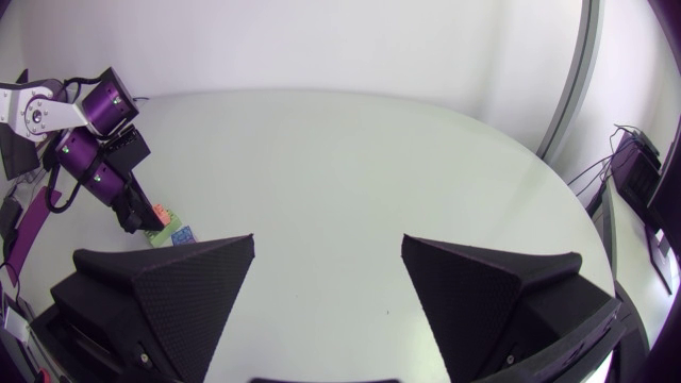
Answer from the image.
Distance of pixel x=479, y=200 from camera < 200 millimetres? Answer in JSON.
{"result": false}
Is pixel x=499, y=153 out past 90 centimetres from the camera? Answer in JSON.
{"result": false}
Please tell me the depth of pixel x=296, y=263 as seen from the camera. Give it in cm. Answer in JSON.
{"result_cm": 29.5}
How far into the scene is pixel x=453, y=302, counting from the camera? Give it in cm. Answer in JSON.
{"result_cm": 6.9}
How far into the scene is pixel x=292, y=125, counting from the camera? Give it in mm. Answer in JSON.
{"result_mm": 551}
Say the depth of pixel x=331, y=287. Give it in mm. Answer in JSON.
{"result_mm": 270}
